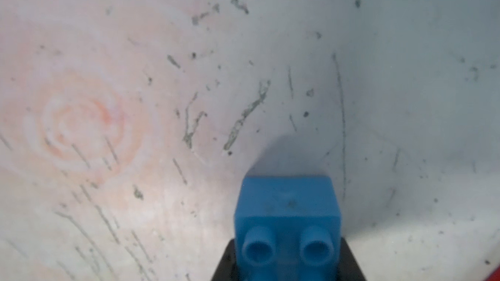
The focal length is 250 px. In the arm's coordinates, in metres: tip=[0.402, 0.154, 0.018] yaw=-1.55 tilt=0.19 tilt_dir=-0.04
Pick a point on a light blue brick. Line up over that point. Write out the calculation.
Light blue brick: pixel (288, 219)
Where the gripper would land: (283, 248)
Error right in the image ≈ 0.002 m
Error up in the image ≈ 0.025 m
Image right, in the arm's axes = (cos(yaw), sin(yaw)) = (cos(-1.55), sin(-1.55)) = (0.021, -1.000)
Image up, in the arm's axes = (-sin(yaw), cos(yaw)) = (1.000, 0.021)
Move = error right * image right + error up * image up = 0.002 * (0.021, -1.000) + 0.025 * (1.000, 0.021) = (0.025, -0.001) m
Goal = tip + move = (0.402, 0.154) + (0.025, -0.001) = (0.427, 0.153) m
Length of the move = sqrt(0.025^2 + (-0.001)^2) = 0.025 m
Lined up before the move (within 0.02 m)? 0.025 >= 0.02, so no
